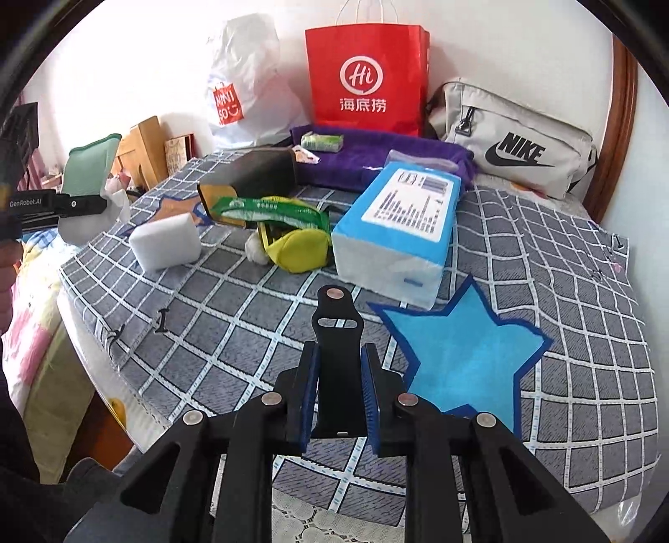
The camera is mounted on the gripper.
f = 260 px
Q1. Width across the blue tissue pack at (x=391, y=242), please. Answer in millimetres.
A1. Looks like 86 mm.

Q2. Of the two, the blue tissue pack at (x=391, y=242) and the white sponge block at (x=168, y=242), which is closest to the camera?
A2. I'd say the blue tissue pack.

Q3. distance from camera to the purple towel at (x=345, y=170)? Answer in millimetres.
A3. 315 mm, roughly.

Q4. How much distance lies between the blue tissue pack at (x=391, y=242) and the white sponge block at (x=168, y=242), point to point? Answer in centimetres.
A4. Just about 22.7 cm.

